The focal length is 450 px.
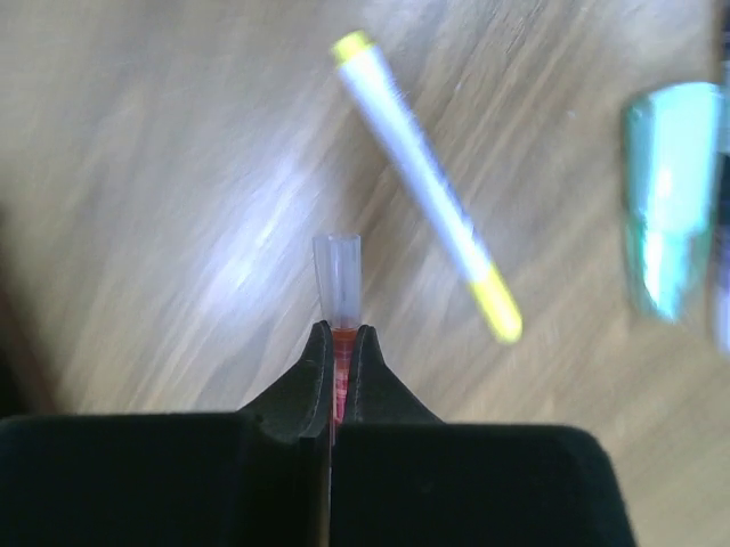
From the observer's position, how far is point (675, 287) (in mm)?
167

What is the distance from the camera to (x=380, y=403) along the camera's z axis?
3.24 inches

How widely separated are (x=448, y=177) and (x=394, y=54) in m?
0.045

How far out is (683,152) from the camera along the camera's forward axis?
0.471ft

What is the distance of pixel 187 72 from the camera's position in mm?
148

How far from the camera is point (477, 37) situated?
143 mm

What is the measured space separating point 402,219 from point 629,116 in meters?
0.084

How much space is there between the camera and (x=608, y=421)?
8.11 inches

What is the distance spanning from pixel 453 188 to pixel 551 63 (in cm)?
5.1

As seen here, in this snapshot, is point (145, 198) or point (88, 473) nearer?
point (88, 473)

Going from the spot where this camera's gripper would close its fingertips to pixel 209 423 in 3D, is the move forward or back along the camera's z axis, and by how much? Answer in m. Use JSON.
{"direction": "back", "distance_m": 0.116}

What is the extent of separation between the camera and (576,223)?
16.8 cm

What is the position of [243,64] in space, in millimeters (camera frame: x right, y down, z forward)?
(-41, -71, 147)

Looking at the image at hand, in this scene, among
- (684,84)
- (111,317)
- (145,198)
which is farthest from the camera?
(111,317)

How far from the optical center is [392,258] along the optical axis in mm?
174

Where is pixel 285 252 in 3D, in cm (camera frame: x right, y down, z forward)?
(-3.2, -1.0, 17.4)

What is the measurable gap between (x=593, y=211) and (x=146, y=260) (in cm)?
17.3

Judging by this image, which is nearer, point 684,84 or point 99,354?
point 684,84

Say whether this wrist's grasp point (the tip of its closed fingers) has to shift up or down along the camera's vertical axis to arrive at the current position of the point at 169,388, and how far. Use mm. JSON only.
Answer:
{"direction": "down", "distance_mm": 31}

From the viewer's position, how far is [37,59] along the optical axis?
147 mm

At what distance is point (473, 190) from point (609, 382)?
0.109 meters

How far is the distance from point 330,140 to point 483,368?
11.5 cm

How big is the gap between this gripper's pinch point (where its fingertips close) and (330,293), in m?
0.035

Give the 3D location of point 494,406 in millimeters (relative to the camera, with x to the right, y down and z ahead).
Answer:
(58, 58, 203)

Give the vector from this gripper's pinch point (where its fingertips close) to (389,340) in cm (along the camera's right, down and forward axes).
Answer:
(1.5, 0.7, 4.0)

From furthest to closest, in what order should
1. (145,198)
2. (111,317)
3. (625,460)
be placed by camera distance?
(625,460) → (111,317) → (145,198)
